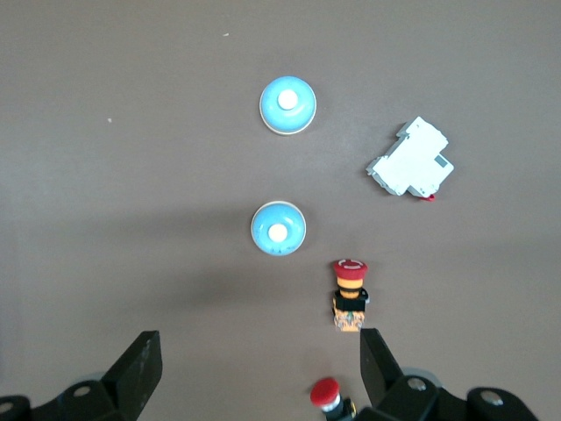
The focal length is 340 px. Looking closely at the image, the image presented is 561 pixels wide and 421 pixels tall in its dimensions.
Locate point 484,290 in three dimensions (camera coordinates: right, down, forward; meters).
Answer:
(0.244, 0.095, 0.407)

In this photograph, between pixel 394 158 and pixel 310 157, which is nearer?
pixel 394 158

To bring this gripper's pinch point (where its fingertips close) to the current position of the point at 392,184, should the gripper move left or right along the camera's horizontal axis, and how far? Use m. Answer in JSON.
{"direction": "right", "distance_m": 0.128}

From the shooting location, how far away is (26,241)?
1.349 feet

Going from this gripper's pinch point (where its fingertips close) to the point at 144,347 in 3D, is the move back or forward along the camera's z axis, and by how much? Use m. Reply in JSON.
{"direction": "back", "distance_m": 0.032}

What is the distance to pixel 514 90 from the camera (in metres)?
0.381

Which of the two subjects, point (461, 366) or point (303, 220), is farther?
point (461, 366)

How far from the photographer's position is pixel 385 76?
0.383 metres

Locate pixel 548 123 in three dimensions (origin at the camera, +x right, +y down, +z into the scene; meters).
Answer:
(0.304, -0.101, 0.384)

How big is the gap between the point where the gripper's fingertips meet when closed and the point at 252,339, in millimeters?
275

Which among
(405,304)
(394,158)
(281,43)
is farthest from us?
(405,304)

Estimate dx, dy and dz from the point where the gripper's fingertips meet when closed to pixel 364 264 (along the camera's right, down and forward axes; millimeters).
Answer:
(105, 1, 226)

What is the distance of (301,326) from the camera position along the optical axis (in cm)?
41.6

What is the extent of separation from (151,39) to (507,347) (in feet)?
1.844

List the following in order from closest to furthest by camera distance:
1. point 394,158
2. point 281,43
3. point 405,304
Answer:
point 394,158 → point 281,43 → point 405,304

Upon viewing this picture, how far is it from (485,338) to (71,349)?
0.517 meters

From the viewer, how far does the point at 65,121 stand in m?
0.395

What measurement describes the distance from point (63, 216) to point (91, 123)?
11.7cm

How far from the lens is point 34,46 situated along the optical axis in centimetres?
38.7

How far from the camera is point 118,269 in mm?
413

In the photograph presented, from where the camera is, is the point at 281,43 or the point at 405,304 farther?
the point at 405,304

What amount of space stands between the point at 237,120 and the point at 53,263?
28.7 centimetres

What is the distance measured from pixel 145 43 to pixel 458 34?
355 mm

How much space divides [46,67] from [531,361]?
67.9 centimetres

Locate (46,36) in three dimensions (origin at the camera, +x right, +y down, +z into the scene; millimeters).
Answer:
(-271, -201, 385)

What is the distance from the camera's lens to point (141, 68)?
387 millimetres

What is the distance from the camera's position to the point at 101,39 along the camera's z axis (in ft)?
1.262
